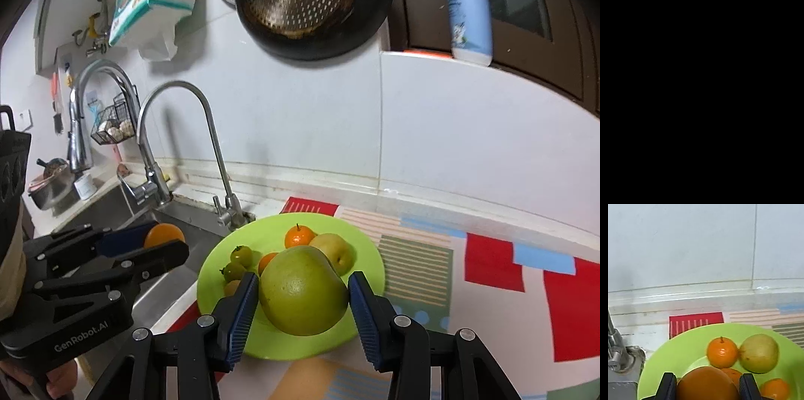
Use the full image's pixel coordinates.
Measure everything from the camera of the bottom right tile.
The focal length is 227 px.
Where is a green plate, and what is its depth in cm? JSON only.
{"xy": [798, 388], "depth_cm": 24.7}
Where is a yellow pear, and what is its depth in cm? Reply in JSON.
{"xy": [760, 353], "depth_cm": 25.6}
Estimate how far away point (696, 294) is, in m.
0.371
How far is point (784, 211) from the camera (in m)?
0.308
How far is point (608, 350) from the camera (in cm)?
26.9
